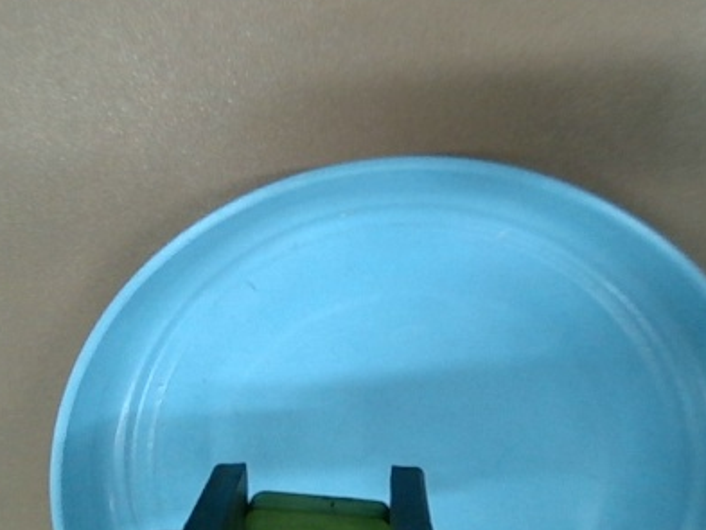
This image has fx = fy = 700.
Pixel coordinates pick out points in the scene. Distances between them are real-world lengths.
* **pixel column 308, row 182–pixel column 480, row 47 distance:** 6 cm
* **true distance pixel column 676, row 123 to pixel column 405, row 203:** 8 cm
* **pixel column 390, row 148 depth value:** 19 cm
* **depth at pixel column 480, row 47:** 18 cm
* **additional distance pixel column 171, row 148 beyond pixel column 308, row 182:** 3 cm
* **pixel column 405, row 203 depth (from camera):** 18 cm
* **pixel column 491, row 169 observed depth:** 16 cm
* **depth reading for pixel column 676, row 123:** 19 cm
